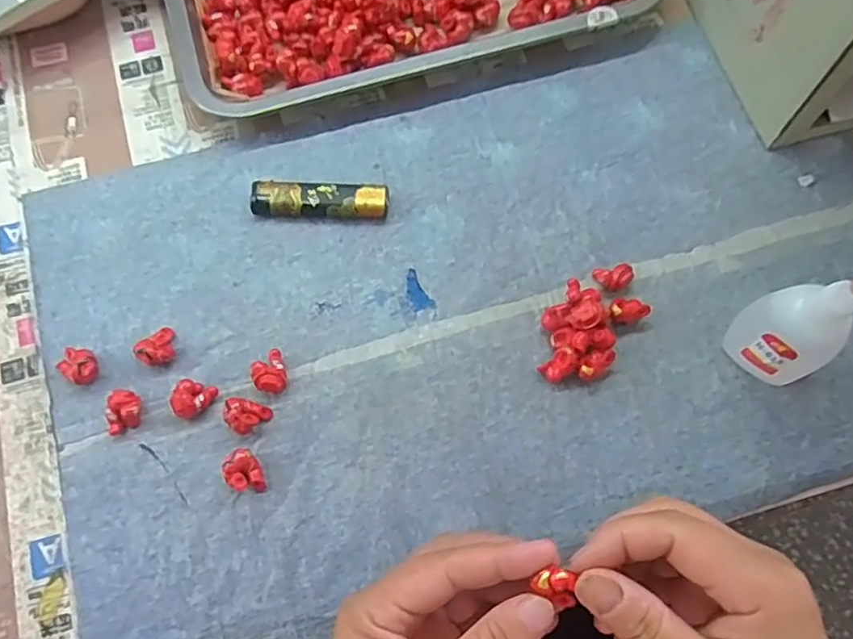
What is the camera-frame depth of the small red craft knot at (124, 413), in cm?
33.3
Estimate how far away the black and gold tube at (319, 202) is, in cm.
36.9
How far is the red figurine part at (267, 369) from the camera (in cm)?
33.8
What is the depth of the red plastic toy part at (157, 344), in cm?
34.1
